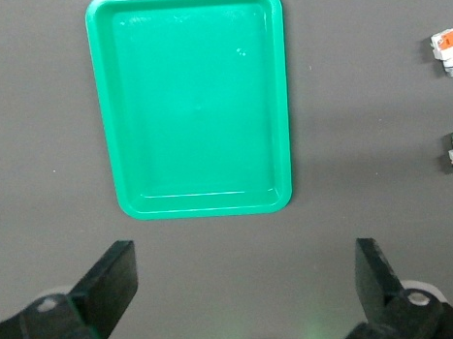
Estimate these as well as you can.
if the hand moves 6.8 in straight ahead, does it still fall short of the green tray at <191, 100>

yes

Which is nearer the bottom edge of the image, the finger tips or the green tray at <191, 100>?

The finger tips.

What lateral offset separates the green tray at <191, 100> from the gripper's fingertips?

11 cm to the left.

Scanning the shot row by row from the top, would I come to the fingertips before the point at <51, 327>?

Yes.

